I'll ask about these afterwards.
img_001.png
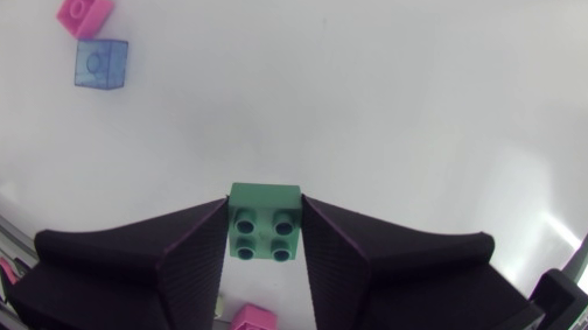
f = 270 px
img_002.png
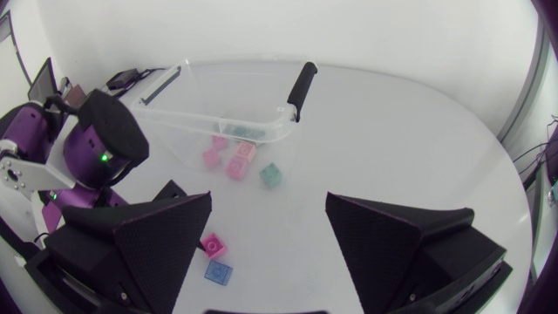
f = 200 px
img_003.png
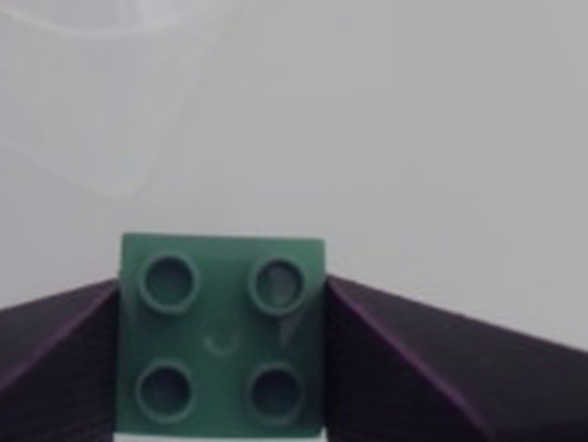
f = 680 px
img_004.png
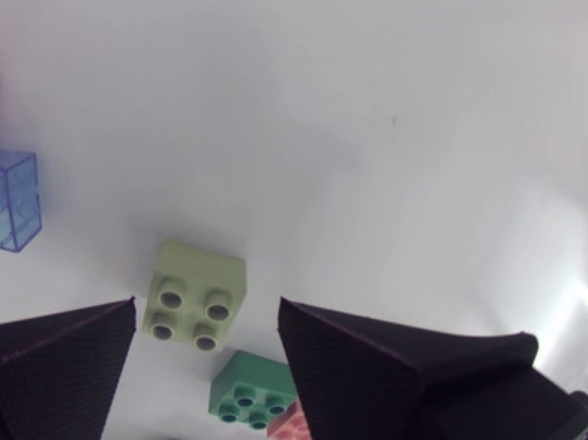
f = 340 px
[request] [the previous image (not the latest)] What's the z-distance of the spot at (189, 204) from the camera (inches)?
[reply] Roughly 11.6 inches.
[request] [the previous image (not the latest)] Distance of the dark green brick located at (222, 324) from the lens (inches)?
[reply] Estimated at 4.0 inches.
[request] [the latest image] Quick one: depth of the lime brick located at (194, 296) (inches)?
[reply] Approximately 4.2 inches.
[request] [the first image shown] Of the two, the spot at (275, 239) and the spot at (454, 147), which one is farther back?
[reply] the spot at (454, 147)
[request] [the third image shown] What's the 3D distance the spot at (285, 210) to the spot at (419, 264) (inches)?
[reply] I get 2.6 inches.
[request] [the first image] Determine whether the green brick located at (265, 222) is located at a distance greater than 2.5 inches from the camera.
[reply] Yes
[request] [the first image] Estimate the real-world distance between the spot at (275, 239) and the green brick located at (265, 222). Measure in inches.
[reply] I get 0.4 inches.
